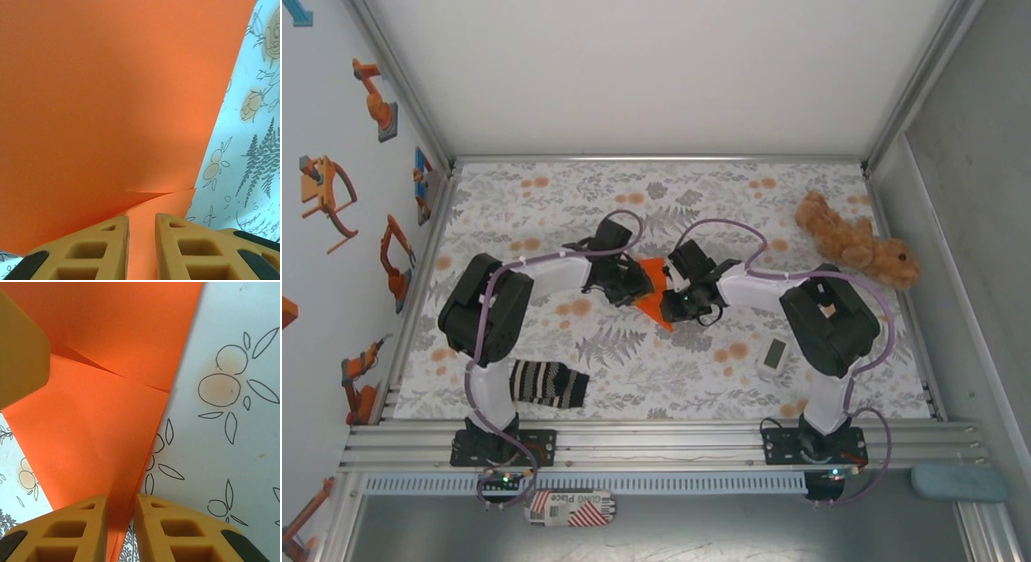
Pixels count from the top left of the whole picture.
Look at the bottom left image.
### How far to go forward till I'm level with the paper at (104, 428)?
0.4in

